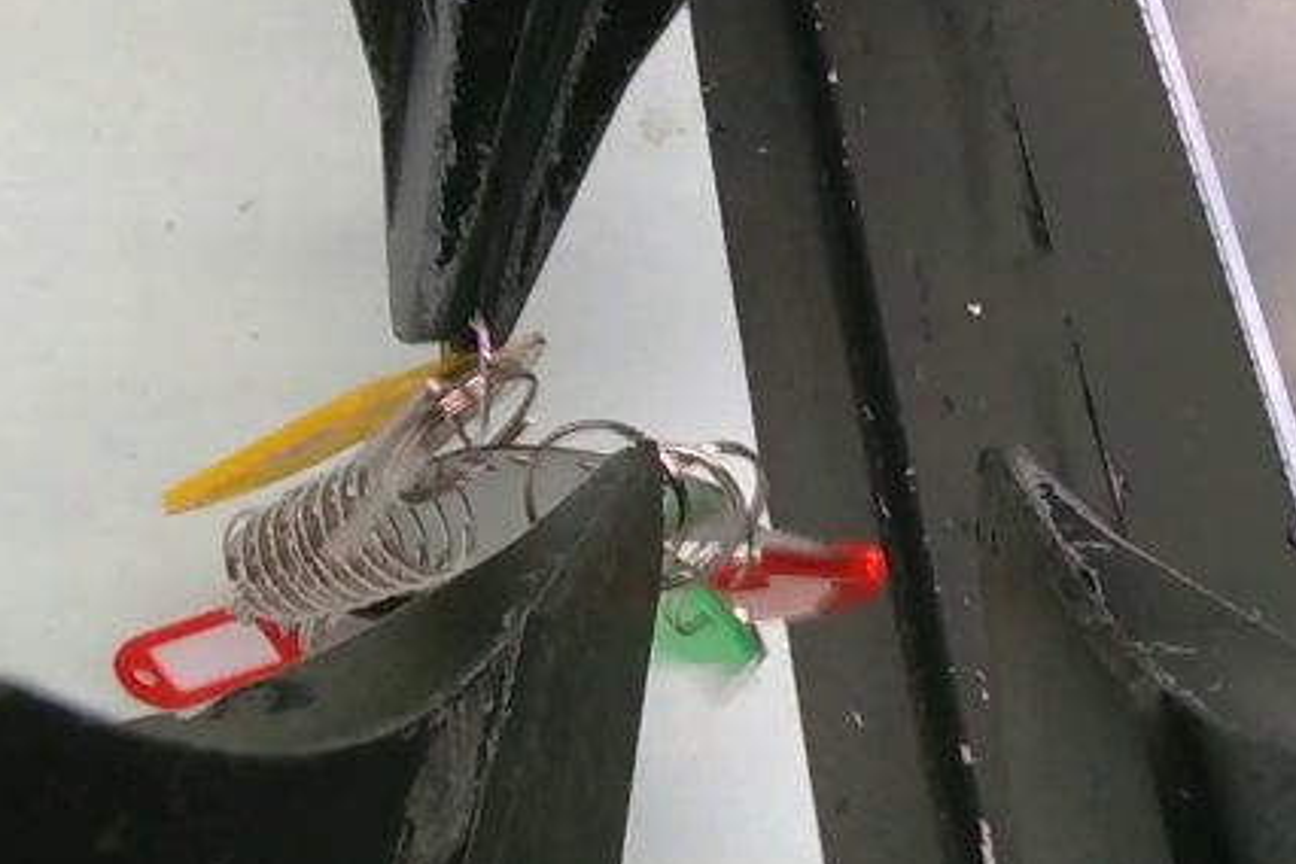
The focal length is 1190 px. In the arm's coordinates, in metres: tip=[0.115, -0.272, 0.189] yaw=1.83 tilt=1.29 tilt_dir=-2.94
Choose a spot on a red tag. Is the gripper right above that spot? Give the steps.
Red tag: at (214, 655)
Where the gripper would land: (703, 667)
Gap right in the picture ≈ -0.121 m
Gap up in the picture ≈ 0.000 m
Picture right, in the arm's axes = (cos(yaw), sin(yaw)) = (cos(1.83), sin(1.83)) = (-0.256, 0.967)
Picture up, in the arm's axes = (-sin(yaw), cos(yaw)) = (-0.967, -0.256)
Move = gap right × picture right + gap up × picture up = -0.121 × (-0.256, 0.967) + 0.000 × (-0.967, -0.256) = (0.031, -0.117) m
New position = tip + move = (0.115, -0.272) + (0.031, -0.117) = (0.146, -0.389) m
Distance to move = √(0.031² + (-0.117)²) = 0.121 m
Lined up (within 0.02 m)? 0.121 ≥ 0.02, so no
